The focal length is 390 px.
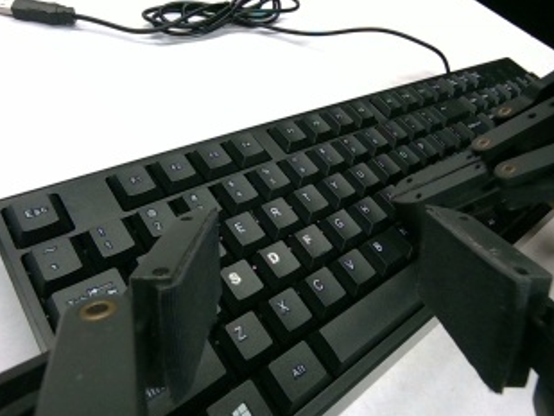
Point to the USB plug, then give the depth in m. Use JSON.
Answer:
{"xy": [25, 9], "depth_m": 0.246}

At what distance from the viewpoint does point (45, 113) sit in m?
0.20

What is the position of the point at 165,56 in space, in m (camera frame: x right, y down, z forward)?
(-0.074, -0.102, 0.263)

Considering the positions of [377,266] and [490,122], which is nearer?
[377,266]

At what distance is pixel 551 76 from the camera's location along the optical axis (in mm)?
181

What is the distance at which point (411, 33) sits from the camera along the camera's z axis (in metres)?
0.39

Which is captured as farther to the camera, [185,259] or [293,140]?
[293,140]

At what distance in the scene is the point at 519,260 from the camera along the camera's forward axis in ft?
0.23

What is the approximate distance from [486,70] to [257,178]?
0.27 m

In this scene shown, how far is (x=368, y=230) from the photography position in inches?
7.21

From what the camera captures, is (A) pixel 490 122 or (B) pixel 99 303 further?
(A) pixel 490 122

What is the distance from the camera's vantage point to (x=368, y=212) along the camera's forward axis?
187 mm

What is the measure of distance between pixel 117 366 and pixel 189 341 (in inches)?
0.91

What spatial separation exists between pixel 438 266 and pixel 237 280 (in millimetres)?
79

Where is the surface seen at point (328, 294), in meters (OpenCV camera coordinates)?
(0.021, 0.035, 0.154)

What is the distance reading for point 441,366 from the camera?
6.64 inches

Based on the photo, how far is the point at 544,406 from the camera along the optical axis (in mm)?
63

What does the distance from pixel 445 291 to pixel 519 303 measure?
0.02m
